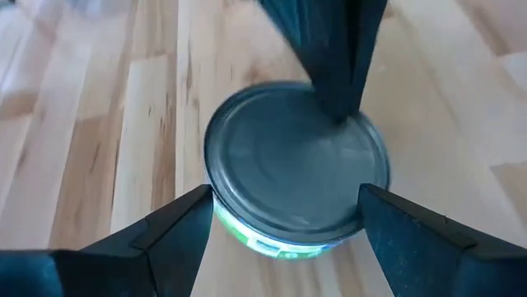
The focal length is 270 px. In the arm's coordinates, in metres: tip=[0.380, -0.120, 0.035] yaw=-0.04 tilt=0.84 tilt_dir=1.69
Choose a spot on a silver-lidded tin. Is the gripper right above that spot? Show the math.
Silver-lidded tin: at (290, 162)
Where the gripper would land: (290, 199)
Offset right in the picture ~ 0.000 m
Offset up in the picture ~ 0.017 m
Picture right, in the arm's axes = (cos(yaw), sin(yaw)) = (cos(-0.04), sin(-0.04)) = (0.999, -0.040)
Picture up, in the arm's axes = (-sin(yaw), cos(yaw)) = (0.040, 0.999)
Move = offset right * picture right + offset up * picture up = 0.000 * (0.999, -0.040) + 0.017 * (0.040, 0.999) = (0.001, 0.017) m
New position = tip + move = (0.380, -0.120) + (0.001, 0.017) = (0.381, -0.103) m
Distance to move = sqrt(0.001**2 + 0.017**2) = 0.017 m
Lined up (within 0.02 m)? 0.017 < 0.02, so yes
